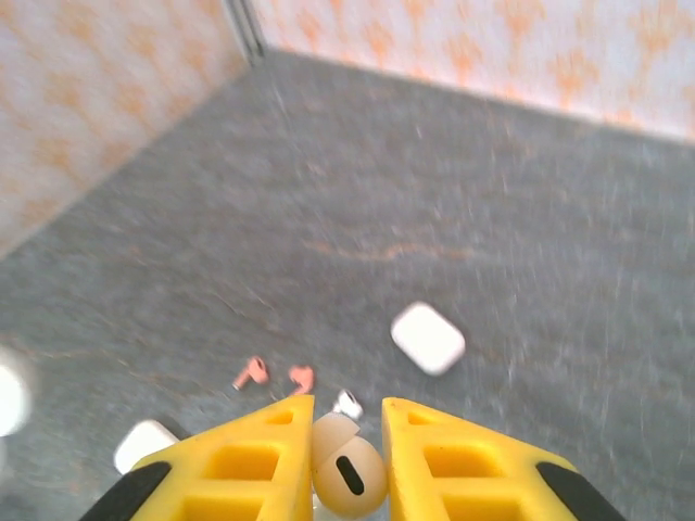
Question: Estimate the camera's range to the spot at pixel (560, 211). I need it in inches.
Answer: 16.9 inches

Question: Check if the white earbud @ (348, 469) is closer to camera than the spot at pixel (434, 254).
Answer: yes

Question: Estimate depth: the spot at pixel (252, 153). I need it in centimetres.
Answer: 58.4 centimetres

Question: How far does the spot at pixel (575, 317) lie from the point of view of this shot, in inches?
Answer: 14.1 inches

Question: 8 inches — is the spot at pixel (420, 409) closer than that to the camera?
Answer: yes

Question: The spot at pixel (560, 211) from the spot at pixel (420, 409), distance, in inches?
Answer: 15.9 inches

